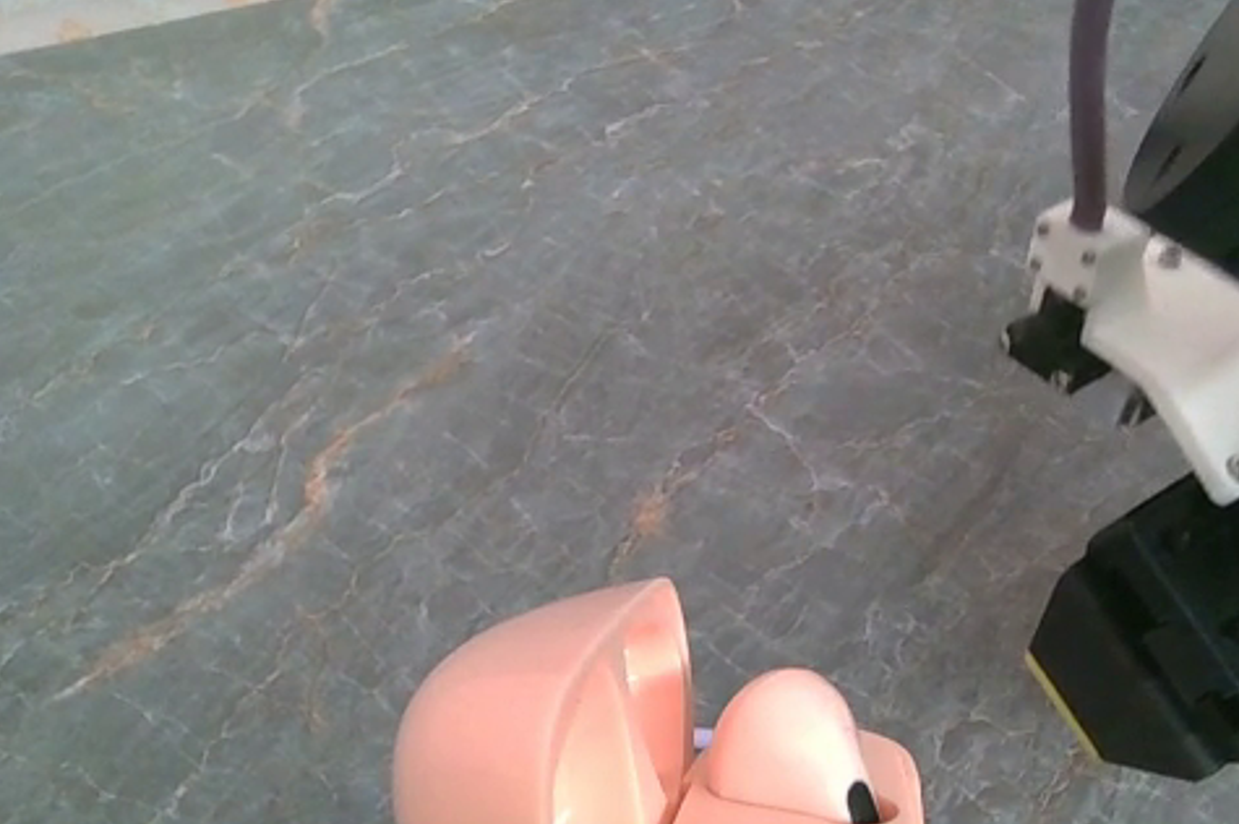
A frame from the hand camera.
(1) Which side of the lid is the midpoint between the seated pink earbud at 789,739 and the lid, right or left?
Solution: Right.
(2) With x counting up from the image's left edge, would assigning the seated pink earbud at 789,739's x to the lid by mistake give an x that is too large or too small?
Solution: Too large.
